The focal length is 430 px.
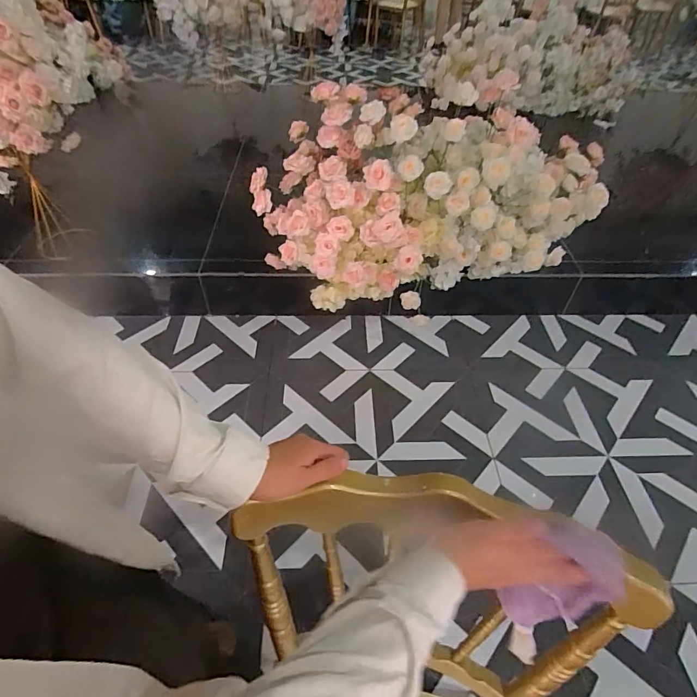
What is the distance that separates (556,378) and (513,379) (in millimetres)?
202

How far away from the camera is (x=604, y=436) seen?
5.339 ft

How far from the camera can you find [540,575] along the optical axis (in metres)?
0.398

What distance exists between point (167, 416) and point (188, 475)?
0.185ft

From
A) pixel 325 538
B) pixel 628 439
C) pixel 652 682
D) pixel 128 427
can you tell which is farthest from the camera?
pixel 628 439

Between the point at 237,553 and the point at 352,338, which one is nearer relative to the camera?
the point at 237,553

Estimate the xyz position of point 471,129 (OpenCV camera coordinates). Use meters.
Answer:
(0.518, -0.925, 1.829)

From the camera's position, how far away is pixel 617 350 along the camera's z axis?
2.028 m

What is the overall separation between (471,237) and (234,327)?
3.351 feet

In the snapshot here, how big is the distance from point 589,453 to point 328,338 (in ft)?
3.532

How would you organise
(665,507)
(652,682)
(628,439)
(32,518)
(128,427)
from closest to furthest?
(32,518) < (128,427) < (652,682) < (665,507) < (628,439)

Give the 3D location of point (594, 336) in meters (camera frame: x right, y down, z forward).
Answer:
(1.187, -0.059, 2.089)

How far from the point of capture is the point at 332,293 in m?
1.611

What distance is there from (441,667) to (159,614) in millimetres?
411

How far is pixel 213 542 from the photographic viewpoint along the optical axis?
1.249 metres

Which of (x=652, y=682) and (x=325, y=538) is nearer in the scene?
(x=325, y=538)

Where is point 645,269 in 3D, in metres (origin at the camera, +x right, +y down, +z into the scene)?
(1.469, -0.392, 2.145)

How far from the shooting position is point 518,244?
5.809 ft

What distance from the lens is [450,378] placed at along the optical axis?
1731 mm

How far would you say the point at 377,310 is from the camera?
1.915 metres

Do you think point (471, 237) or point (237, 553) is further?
point (471, 237)

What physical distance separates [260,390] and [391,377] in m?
0.515

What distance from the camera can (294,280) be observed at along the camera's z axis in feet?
5.811
